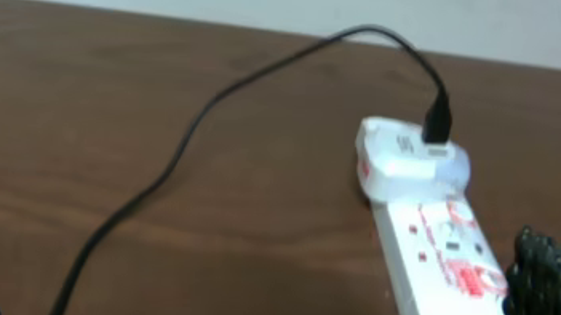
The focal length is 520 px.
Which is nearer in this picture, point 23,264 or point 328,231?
point 23,264

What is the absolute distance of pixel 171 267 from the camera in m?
0.313

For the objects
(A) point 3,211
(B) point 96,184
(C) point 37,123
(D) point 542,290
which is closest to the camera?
(D) point 542,290

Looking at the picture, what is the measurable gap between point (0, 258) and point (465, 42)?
54.2cm

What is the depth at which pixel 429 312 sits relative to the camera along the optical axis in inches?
11.37

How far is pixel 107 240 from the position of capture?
319 mm

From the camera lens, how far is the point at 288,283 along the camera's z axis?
0.319 meters

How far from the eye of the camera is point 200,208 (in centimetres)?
35.6

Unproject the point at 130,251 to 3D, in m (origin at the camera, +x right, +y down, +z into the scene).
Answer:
(-0.092, 0.057, 0.316)

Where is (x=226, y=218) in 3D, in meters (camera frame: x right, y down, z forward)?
(-0.037, 0.041, 0.354)

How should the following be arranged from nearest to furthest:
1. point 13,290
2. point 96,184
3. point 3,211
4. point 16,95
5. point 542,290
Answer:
point 542,290
point 13,290
point 3,211
point 96,184
point 16,95

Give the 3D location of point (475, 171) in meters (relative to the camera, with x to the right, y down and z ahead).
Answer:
(0.159, 0.011, 0.443)

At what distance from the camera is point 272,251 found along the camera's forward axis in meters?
0.336

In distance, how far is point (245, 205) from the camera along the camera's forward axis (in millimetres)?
367

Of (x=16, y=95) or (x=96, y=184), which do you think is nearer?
(x=96, y=184)

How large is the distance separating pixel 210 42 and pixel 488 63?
329 millimetres

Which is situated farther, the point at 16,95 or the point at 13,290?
the point at 16,95

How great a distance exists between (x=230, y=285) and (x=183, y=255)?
36 millimetres

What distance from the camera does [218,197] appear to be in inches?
14.49

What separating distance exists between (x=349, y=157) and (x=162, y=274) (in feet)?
0.617

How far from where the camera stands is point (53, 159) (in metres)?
0.369

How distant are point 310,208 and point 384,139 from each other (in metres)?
0.071

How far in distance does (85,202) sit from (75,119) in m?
0.100
